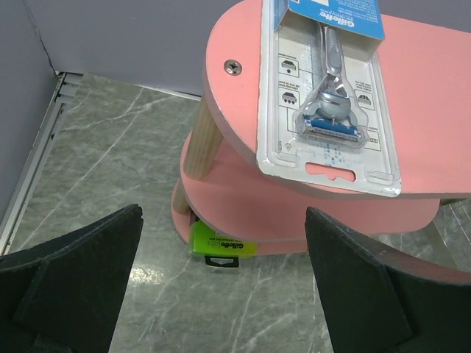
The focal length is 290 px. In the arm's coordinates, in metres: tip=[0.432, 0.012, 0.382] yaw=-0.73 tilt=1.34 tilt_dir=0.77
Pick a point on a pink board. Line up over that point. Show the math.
Pink board: at (427, 91)
Where the gripper would land: (167, 282)
Offset right in the image ≈ 0.177 m
Offset up in the image ≈ 0.126 m
Image right, in the arm's axes = (cos(yaw), sin(yaw)) = (cos(-0.73), sin(-0.73)) = (0.745, -0.667)
Image up, in the arm's axes = (-sin(yaw), cos(yaw)) = (0.667, 0.745)
Move = offset right × image right + offset up × image up = 0.177 × (0.745, -0.667) + 0.126 × (0.667, 0.745) = (0.216, -0.024) m
New position = tip + move = (0.432, 0.012) + (0.216, -0.024) = (0.648, -0.012) m
Distance to move = √(0.216² + (-0.024)²) = 0.217 m
Lined up already (within 0.02 m)? 0.217 ≥ 0.02, so no
